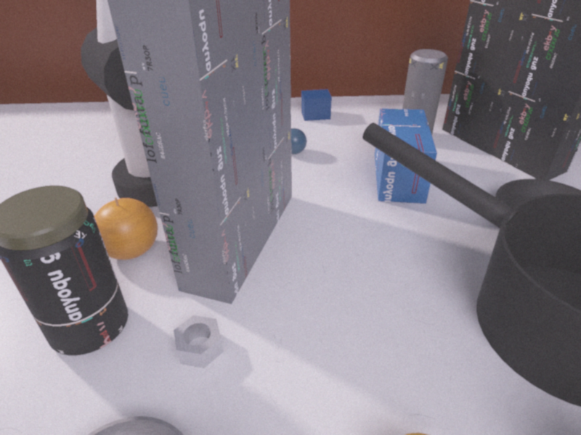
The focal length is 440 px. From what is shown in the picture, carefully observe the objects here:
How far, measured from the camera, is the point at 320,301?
0.44 meters

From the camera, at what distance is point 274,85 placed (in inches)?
17.36

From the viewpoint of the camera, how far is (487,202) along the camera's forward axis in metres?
0.41

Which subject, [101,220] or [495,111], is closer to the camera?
[101,220]

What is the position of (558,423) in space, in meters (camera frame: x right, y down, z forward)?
(0.207, 0.160, 0.337)

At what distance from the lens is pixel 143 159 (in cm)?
54.7

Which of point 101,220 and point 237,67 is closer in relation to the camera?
point 237,67

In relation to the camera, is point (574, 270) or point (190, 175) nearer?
point (190, 175)

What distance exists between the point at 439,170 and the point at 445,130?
13.09 inches

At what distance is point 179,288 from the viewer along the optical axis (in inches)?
17.60

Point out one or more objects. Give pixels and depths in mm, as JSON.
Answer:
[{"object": "jar", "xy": [62, 268], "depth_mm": 328}, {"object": "block", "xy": [316, 105], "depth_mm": 755}, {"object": "can", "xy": [425, 83], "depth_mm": 635}, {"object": "nut", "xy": [195, 331], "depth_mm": 399}]

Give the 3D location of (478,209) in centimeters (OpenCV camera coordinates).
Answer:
(17.7, -0.7, 41.2)

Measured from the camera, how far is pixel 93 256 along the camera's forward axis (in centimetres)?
34.8

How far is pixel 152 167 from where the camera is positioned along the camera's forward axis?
359 millimetres

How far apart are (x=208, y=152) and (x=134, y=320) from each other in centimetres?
19.6

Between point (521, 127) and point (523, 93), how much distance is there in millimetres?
47

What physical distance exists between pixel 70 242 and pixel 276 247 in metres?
0.23

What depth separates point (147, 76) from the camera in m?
0.31
